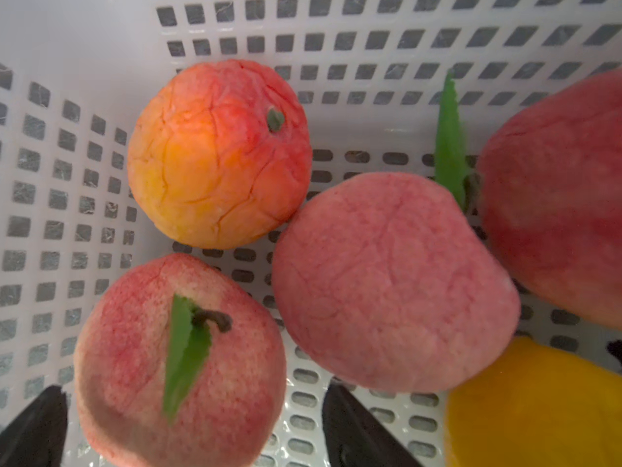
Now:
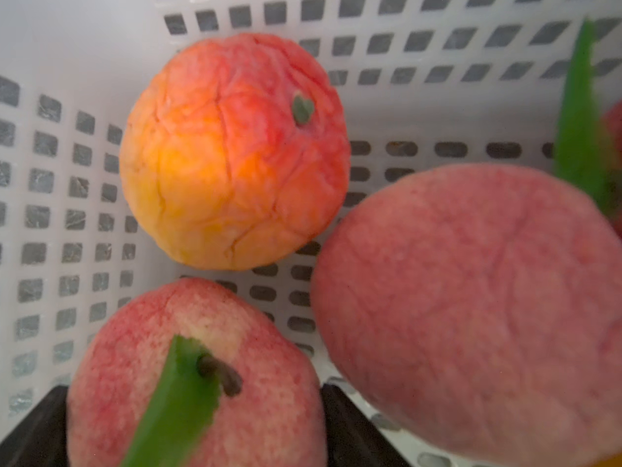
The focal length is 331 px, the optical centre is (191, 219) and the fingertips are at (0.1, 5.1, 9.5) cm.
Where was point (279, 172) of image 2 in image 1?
[255, 165]
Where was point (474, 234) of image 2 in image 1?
[369, 217]
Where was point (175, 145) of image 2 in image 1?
[178, 141]
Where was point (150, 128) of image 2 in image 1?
[158, 128]
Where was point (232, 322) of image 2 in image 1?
[213, 285]
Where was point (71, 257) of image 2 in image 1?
[82, 236]
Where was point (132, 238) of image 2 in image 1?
[131, 226]
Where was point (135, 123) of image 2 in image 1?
[145, 124]
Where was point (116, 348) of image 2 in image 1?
[124, 307]
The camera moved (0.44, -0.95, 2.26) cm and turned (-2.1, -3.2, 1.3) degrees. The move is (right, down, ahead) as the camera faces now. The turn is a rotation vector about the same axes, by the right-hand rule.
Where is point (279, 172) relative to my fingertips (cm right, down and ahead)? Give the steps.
Same point in image 1: (255, 165)
Lens distortion: small
With the camera's turn undone = (255, 165) rotated by (2.1, 3.2, -1.3) degrees = (274, 150)
Parallax in y = 150 - 172 = -22 px
Pixels from centre = 150 - 219 = -69 px
Depth = (focal length * move down - pixels from centre * move ahead) / parallax = (331 * (-0.95) - (-69) * 2.26) / (-22) = (-314.45 - (-155.94)) / (-22) = -158.51 / (-22) = 7.2 cm
Right of the camera = (x - centre x) * depth / focal length = (279 - 191) * 7.2 / 331 = 1.9 cm
Down from the camera = (y - centre y) * depth / focal length = (172 - 219) * 7.2 / 331 = -1.0 cm
From the fingertips = (right, down, depth) - fingertips = (1.9, -1.0, 7.2) - (0.1, 5.1, 9.5) = (1.8, -6.1, -2.3) cm
Between the fingers? no
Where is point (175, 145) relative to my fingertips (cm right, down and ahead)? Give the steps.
Same point in image 1: (178, 141)
Lens distortion: small
With the camera's turn undone = (178, 141) rotated by (2.1, 3.2, -1.3) degrees = (195, 128)
Parallax in x = 195 - 175 = 20 px
Pixels from centre = 195 - 191 = 4 px
Depth = (focal length * move right - pixels from centre * move ahead) / parallax = (331 * 0.44 - 4 * 2.26) / 20 = (145.64 - 9.04) / 20 = 136.6 / 20 = 6.8 cm
Right of the camera = (x - centre x) * depth / focal length = (175 - 191) * 6.8 / 331 = -0.3 cm
Down from the camera = (y - centre y) * depth / focal length = (145 - 219) * 6.8 / 331 = -1.5 cm
From the fingertips = (right, down, depth) - fingertips = (-0.3, -1.5, 6.8) - (0.1, 5.1, 9.5) = (-0.4, -6.6, -2.7) cm
Between the fingers? no
